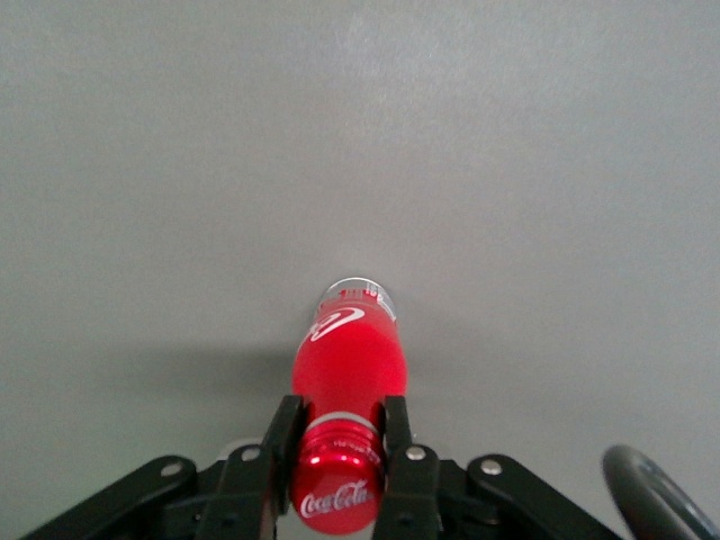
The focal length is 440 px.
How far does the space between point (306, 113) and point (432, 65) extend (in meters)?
0.084

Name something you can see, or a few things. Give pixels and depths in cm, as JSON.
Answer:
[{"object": "bottle", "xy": [345, 362], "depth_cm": 15.9}]

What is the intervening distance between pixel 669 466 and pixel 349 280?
28.3 centimetres

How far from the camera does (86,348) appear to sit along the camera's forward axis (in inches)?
11.79

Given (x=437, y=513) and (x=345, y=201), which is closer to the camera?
(x=437, y=513)

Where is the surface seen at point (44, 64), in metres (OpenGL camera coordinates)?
(-0.198, 0.128, -0.266)

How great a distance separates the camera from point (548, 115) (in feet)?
0.898

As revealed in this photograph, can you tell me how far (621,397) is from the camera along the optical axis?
12.35 inches

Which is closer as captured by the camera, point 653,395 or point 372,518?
point 372,518

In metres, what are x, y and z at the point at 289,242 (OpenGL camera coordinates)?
(-0.050, 0.019, -0.291)

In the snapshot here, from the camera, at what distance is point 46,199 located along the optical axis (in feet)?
0.927

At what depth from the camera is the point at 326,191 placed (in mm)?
286

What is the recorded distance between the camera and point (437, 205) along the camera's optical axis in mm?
288

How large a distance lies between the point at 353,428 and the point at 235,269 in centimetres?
19.7

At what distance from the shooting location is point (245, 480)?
98 mm

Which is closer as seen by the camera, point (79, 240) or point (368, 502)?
point (368, 502)

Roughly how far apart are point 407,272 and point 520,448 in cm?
15.7

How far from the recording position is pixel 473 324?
302mm
